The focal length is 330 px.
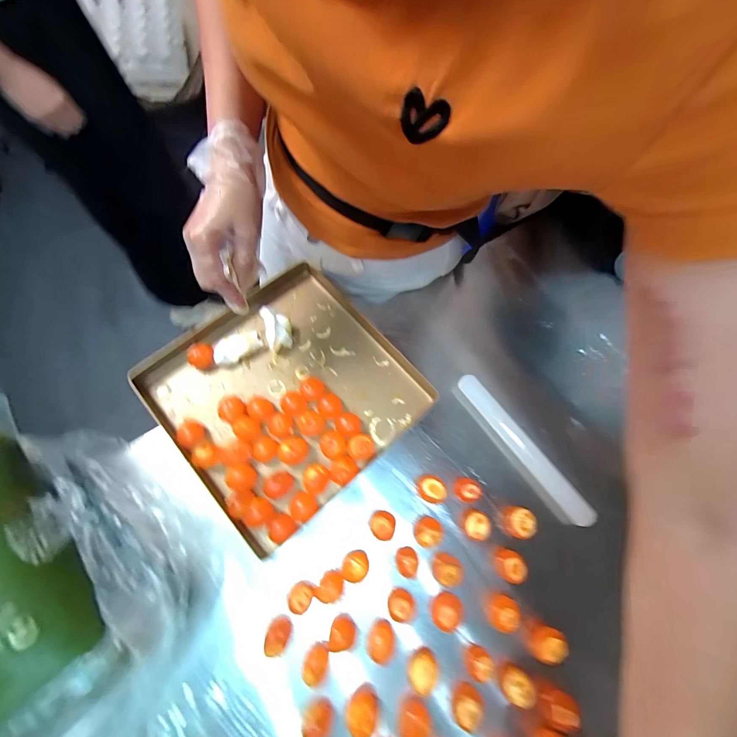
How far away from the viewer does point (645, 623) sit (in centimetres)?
22.3

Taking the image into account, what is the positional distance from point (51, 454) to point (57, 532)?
100mm

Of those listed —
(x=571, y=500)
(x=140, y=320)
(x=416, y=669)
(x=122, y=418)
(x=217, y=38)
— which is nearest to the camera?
(x=217, y=38)

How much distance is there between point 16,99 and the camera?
62.3 cm

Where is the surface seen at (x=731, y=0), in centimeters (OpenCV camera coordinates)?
(10.5, -10.6, 9.4)

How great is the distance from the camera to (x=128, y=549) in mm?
302

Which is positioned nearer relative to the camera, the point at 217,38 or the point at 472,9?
the point at 472,9

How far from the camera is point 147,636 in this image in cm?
27.9

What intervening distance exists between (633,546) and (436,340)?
2.751 feet

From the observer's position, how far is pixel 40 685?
238 millimetres

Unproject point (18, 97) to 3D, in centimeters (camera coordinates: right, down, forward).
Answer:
(-65.8, -51.0, 62.4)

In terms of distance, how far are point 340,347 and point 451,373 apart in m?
0.639

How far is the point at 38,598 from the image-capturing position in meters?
0.257

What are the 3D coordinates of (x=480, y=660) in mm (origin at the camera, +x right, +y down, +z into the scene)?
(116, 302, 347)

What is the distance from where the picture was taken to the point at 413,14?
14.9cm

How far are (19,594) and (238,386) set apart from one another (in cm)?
25.4

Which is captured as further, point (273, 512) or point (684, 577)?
point (273, 512)

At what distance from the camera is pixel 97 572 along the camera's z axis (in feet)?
0.927

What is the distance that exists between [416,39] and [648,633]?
37.3 cm

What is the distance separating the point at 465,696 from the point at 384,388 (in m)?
0.331

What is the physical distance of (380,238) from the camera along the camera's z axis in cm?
39.1

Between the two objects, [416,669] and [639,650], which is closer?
[639,650]

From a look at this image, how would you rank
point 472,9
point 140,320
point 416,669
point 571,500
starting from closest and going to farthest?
point 472,9, point 416,669, point 571,500, point 140,320
